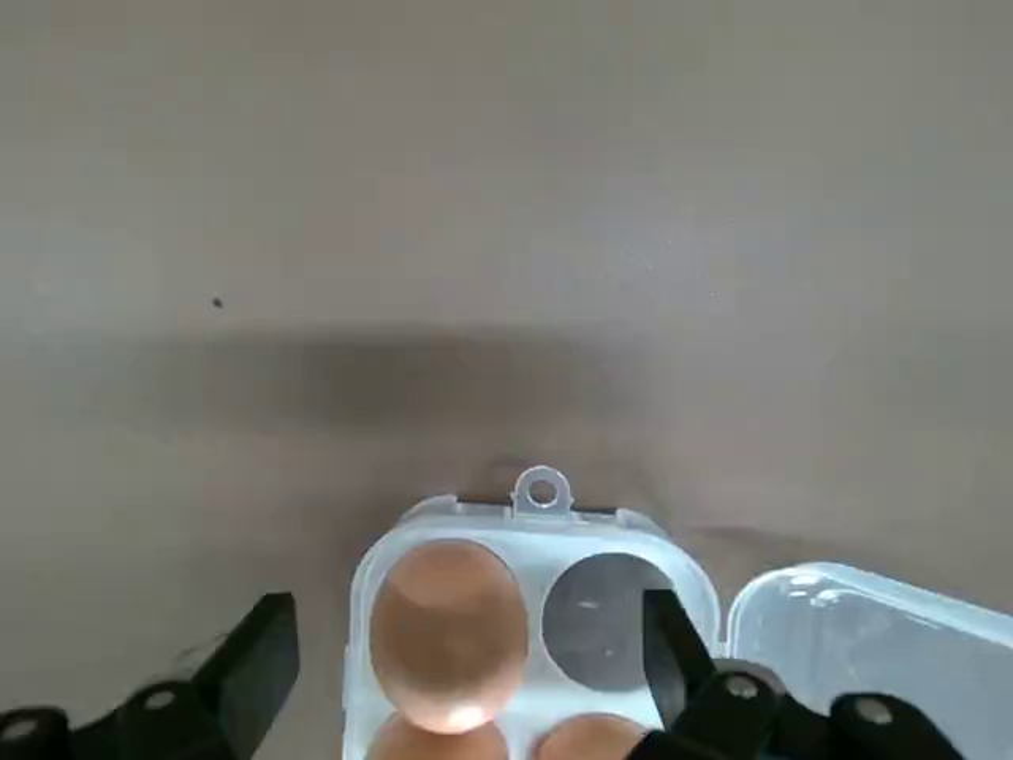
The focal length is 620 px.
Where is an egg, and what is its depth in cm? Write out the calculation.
Position in the image: (445, 635)
Endpoints: (369, 637), (527, 637)
Span in pixels = 527 - 369 = 158 px
True span ≈ 4.1 cm
Distance = focal length · true span / span in pixels = 620 · 4.1 / 158 = 16.1 cm
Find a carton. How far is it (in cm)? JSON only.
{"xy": [531, 635], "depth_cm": 17.5}
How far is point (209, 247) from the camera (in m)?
0.199
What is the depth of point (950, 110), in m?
0.192
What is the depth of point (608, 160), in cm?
19.5
